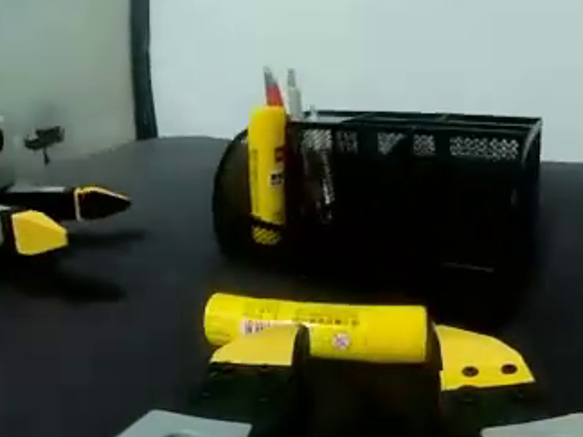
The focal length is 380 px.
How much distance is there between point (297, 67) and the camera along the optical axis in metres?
0.695

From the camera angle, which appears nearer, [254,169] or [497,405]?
[497,405]

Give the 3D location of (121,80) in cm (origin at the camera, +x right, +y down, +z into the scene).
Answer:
(-51.7, -37.3, 99.3)

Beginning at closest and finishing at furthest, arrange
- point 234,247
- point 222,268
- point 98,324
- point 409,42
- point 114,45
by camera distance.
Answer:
point 98,324
point 222,268
point 234,247
point 409,42
point 114,45

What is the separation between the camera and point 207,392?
0.251 feet

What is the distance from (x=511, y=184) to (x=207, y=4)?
2.727 feet

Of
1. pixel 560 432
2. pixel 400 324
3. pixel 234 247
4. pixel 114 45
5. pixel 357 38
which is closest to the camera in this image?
pixel 560 432

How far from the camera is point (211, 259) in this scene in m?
0.313

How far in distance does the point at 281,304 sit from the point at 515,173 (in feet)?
0.523

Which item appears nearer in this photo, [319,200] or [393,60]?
[319,200]

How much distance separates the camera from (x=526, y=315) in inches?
7.31

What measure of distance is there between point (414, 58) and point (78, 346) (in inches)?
23.00

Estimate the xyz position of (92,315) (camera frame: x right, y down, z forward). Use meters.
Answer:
(-0.142, 0.072, 0.238)

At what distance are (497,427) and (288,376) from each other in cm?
4.5

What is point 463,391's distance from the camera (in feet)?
0.245

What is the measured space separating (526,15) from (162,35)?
901 millimetres

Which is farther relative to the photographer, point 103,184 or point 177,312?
point 103,184

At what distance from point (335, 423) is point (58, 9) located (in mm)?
1091

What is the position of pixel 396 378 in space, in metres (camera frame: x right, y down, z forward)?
(0.046, 0.078, 0.167)

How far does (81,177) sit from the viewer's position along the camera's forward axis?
25.12 inches

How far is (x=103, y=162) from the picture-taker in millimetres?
760

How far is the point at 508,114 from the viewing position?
0.488 metres

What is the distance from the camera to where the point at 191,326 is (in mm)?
227
